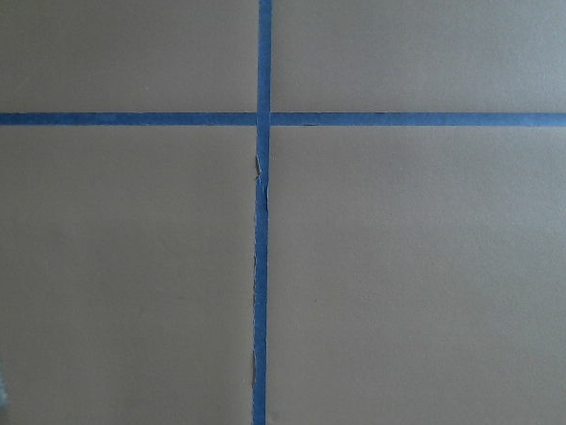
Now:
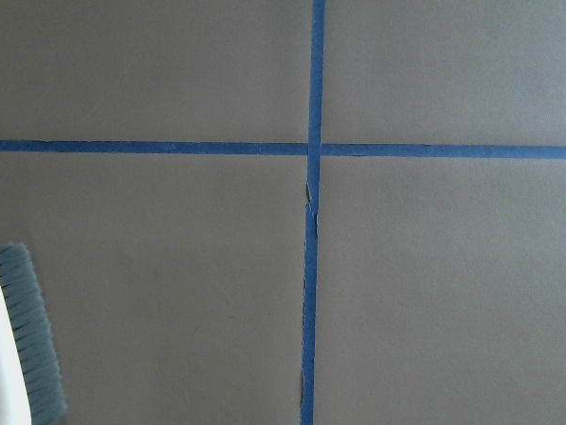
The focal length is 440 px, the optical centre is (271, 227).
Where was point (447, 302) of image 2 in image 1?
[402, 276]
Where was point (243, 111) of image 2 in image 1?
[188, 79]
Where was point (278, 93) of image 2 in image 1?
[224, 60]
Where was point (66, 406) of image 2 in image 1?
[5, 395]
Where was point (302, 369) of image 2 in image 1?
[254, 349]
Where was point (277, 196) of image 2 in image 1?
[225, 169]
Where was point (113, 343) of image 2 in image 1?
[54, 328]
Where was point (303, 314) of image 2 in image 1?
[255, 292]
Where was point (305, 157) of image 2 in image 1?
[254, 128]
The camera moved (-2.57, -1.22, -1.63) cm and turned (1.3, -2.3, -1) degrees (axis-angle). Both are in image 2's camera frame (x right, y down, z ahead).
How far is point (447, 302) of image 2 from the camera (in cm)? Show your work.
Match in image 1: (402, 276)
Lens distortion: small
Corrected for the turn = (402, 276) rotated by (-1.3, 2.3, 1) degrees = (421, 289)
Parallax in x = 421 − 447 = -26 px
Pixels from centre = 421 − 271 = 150 px
Depth = (focal length × move right − pixels from centre × move ahead) ÷ parallax = (440 × (-2.57) − 150 × (-1.63)) ÷ (-26) = (-1130.8 − (-244.5)) ÷ (-26) = -886.3 ÷ (-26) = 34.1 cm
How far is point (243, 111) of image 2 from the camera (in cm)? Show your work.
Match in image 1: (188, 79)
Lens distortion: small
Corrected for the turn = (188, 79) rotated by (-1.3, 2.3, 1) degrees = (209, 90)
Parallax in x = 209 − 243 = -34 px
Pixels from centre = 209 − 271 = -62 px
Depth = (focal length × move right − pixels from centre × move ahead) ÷ parallax = (440 × (-2.57) − (-62) × (-1.63)) ÷ (-34) = (-1130.8 − 101.06) ÷ (-34) = -1231.86 ÷ (-34) = 36.2 cm
